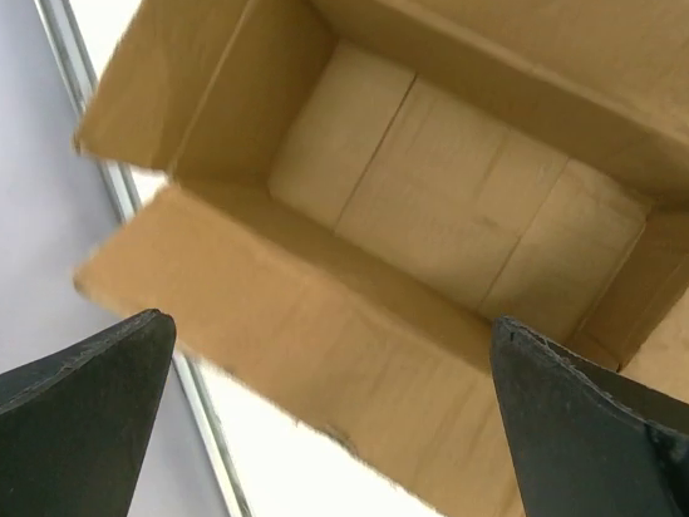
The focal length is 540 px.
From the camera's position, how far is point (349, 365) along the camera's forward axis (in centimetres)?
25.2

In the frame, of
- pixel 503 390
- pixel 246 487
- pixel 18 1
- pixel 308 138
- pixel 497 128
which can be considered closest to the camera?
pixel 503 390

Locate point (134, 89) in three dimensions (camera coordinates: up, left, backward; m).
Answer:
(0.075, 0.093, -0.242)

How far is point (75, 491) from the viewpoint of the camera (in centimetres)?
9.9

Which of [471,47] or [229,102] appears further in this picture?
[229,102]

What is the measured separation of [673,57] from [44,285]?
404mm

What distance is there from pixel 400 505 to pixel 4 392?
37.0 cm

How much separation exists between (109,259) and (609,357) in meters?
0.252

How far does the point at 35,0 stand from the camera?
1.573 feet

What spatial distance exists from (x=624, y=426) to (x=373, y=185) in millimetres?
328

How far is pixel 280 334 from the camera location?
257 mm

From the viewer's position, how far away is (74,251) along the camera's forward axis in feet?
1.432

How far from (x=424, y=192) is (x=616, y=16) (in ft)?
0.631

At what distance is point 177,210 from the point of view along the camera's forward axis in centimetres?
27.7

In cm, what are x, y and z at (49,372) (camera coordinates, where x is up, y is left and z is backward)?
(-2.0, 5.3, -9.7)

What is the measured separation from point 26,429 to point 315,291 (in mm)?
182

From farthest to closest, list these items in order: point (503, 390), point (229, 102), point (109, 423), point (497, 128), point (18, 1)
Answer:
point (18, 1) → point (497, 128) → point (229, 102) → point (503, 390) → point (109, 423)

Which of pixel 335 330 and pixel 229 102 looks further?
pixel 229 102

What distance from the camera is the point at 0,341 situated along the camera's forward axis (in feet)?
1.126

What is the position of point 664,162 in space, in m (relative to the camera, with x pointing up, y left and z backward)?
(0.046, -0.154, -0.259)

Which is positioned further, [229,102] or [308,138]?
[308,138]

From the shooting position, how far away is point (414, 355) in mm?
253

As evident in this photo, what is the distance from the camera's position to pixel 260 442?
1.408 feet
